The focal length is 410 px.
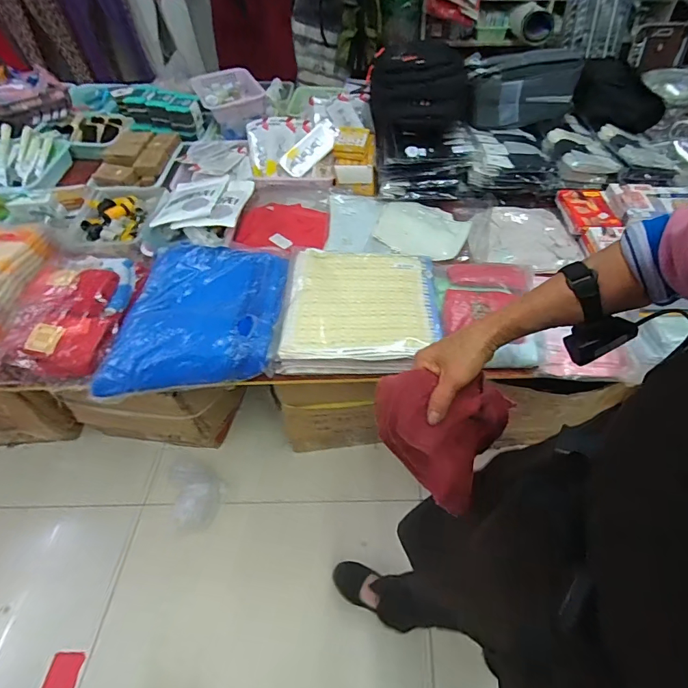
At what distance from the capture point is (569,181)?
1205 millimetres

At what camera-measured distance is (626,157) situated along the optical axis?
1187 mm

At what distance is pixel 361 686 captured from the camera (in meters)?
1.522

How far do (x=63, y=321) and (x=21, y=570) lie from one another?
3.016 ft

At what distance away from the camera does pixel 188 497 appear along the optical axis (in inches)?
48.10

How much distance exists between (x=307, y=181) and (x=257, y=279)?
498mm

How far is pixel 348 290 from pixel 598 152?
0.992 m

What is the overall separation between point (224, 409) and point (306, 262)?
0.528 meters

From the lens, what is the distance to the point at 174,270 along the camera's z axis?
1.057m

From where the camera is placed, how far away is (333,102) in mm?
1525

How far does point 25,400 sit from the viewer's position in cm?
126.9

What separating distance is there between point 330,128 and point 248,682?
181.5 cm

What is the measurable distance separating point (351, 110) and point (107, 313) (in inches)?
43.48

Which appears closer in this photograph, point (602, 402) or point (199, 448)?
point (602, 402)

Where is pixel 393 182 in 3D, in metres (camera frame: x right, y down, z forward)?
(0.167, -0.536, 1.292)

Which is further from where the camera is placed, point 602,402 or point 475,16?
point 475,16

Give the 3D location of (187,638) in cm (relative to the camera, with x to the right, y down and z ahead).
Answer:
(-46.1, 88.1, 138.3)

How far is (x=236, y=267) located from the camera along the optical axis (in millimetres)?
1083

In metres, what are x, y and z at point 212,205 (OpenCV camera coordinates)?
(-0.347, -0.378, 1.119)

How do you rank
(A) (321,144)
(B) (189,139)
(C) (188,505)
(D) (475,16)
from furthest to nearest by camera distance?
(D) (475,16) > (B) (189,139) > (A) (321,144) > (C) (188,505)

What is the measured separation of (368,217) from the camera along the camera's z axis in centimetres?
130.9

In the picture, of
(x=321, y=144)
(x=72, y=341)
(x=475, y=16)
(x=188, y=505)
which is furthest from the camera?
(x=475, y=16)
